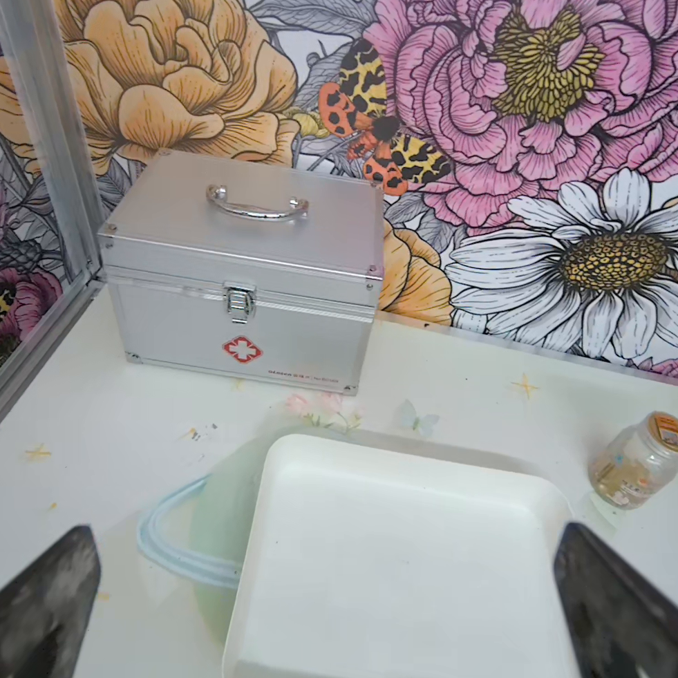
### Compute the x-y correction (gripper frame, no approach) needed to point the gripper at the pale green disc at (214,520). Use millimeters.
103 millimeters left, then 259 millimeters down

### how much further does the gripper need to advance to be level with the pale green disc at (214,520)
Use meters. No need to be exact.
about 0.21 meters

